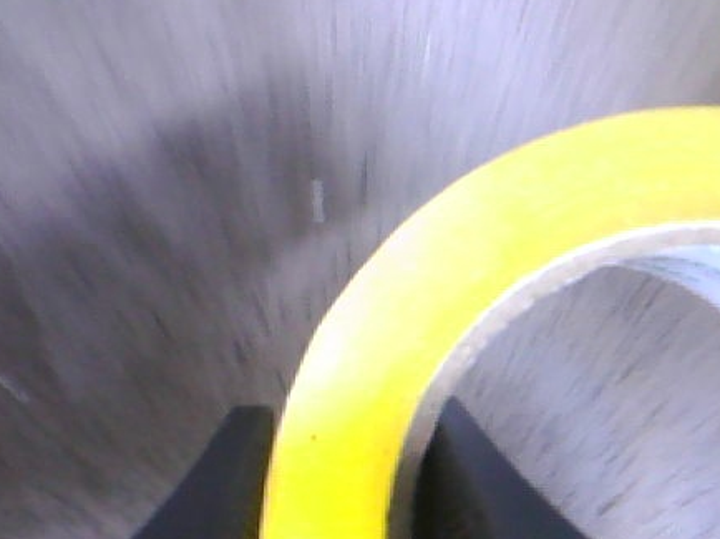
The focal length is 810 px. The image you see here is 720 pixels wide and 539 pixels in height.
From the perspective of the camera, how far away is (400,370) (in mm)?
91

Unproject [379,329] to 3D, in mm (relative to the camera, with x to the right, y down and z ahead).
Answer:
(2, 7, 92)

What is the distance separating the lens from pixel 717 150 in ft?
0.307

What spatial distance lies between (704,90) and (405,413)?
188 millimetres

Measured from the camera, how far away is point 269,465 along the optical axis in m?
0.097

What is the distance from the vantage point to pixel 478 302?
9.2 cm

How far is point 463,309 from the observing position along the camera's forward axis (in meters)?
0.092

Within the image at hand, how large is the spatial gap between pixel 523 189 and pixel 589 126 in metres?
0.011

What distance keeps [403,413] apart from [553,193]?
0.100 ft

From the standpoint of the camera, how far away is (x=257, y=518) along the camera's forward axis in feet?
0.293

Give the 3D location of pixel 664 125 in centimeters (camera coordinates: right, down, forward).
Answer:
(3.5, -1.7, 9.4)

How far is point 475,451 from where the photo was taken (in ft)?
0.293

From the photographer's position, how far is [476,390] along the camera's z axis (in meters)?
0.211

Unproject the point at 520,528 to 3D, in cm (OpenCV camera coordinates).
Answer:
(1.5, 2.4, 7.5)

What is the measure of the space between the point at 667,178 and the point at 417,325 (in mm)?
33

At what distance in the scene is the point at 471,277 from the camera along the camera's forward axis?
92 millimetres
